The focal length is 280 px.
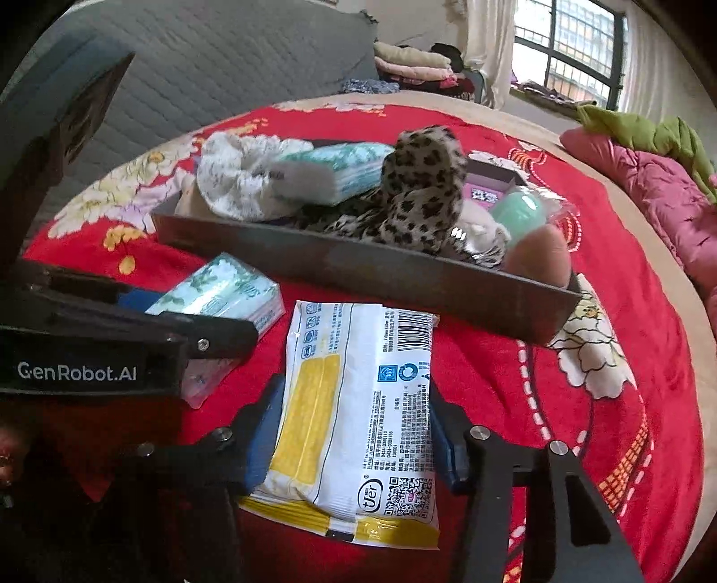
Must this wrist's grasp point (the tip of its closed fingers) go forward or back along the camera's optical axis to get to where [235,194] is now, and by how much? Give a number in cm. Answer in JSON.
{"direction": "forward", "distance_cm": 3.1}

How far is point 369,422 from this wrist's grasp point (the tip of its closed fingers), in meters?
0.033

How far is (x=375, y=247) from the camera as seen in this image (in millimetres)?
126

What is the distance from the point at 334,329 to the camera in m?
0.128

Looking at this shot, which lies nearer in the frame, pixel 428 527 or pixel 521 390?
pixel 428 527

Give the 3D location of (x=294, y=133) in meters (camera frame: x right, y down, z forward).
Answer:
(-0.102, -0.298, 0.399)

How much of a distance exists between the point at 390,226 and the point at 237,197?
10.3 centimetres

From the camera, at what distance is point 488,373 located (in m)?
0.123

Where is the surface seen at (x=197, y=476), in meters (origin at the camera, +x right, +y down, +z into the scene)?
(-0.040, 0.044, 0.054)

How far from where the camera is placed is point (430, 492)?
77 mm

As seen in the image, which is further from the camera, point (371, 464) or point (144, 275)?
point (144, 275)

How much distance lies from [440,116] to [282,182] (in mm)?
555

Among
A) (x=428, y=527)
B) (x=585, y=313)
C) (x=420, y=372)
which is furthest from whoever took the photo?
(x=585, y=313)

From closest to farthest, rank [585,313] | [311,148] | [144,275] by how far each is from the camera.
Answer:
[585,313] → [144,275] → [311,148]

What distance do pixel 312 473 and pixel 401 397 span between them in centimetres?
4.5

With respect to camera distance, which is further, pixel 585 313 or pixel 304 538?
pixel 585 313

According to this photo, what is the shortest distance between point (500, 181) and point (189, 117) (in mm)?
740

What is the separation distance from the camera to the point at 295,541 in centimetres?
7.4

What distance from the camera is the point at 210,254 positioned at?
16.9cm

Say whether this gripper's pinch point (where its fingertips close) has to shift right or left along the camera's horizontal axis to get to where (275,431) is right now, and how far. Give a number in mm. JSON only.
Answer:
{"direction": "left", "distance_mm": 30}

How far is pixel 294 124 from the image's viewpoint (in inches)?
17.31

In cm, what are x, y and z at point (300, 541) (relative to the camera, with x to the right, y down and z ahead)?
(-2.0, 8.7, 7.4)

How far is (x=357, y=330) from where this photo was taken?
0.123m

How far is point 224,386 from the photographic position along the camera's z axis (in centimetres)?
11.9

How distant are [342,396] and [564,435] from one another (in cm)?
11.1

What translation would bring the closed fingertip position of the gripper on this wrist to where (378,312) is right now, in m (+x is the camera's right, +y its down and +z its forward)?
(0.010, -0.034, -0.002)

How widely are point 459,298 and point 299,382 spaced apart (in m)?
0.087
